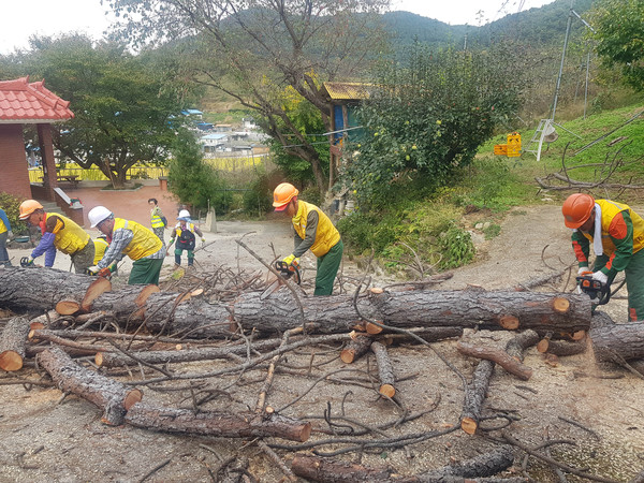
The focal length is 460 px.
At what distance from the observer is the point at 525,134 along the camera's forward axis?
17.2m

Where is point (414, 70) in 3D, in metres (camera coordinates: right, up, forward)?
(2.13, 3.92, 10.52)

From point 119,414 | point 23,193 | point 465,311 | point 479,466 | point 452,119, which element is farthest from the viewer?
point 23,193

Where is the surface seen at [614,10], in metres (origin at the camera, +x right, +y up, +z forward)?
(5.68, 4.49, 8.91)

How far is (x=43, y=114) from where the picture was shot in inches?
492

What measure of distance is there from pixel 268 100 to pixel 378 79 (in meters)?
5.26

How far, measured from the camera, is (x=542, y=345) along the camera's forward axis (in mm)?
4023

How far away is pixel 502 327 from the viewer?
398 cm

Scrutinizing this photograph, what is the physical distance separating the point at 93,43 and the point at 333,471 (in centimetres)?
2873

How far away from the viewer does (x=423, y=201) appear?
10641 millimetres

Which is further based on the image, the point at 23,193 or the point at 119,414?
the point at 23,193

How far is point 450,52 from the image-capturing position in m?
10.4

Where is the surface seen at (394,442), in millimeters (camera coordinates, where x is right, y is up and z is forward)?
(440, -1221, 2785)

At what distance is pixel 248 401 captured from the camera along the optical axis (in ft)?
11.1

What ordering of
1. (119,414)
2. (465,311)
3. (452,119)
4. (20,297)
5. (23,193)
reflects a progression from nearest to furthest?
(119,414) < (465,311) < (20,297) < (452,119) < (23,193)

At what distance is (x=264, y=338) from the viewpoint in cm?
443

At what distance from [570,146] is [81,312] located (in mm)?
13254

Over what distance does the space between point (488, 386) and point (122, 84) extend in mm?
20865

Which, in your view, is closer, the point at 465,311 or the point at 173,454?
the point at 173,454

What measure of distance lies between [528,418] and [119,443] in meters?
2.73

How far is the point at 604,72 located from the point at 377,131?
11.7 metres

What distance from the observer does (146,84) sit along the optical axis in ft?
66.7

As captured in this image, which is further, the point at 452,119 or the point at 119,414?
the point at 452,119
